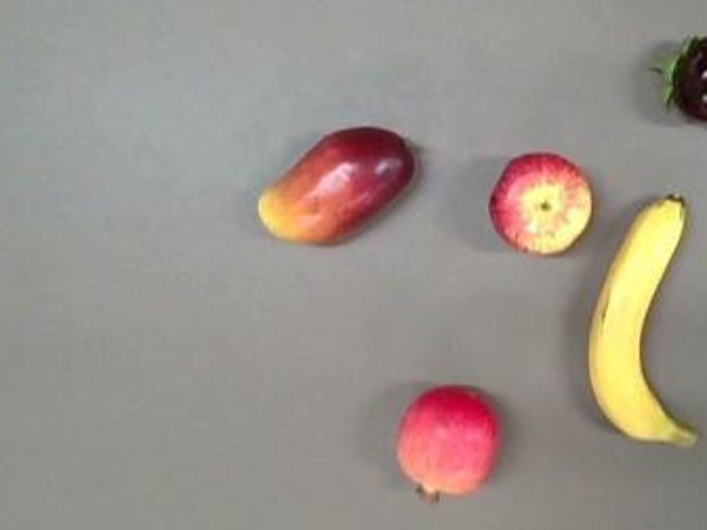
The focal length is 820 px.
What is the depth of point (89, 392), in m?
0.66
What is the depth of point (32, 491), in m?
0.67
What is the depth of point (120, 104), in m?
0.64
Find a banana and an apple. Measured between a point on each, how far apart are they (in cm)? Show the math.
Banana: at (625, 398), depth ~ 60.5 cm
Apple: at (541, 194), depth ~ 56.9 cm
Offset across the image ~ 16.2 cm
Depth offset = 60.5 - 56.9 = 3.6 cm
Distance = sqrt(offset across the image**2 + depth offset**2) = sqrt(16.2**2 + 3.6**2) = 16.6 cm
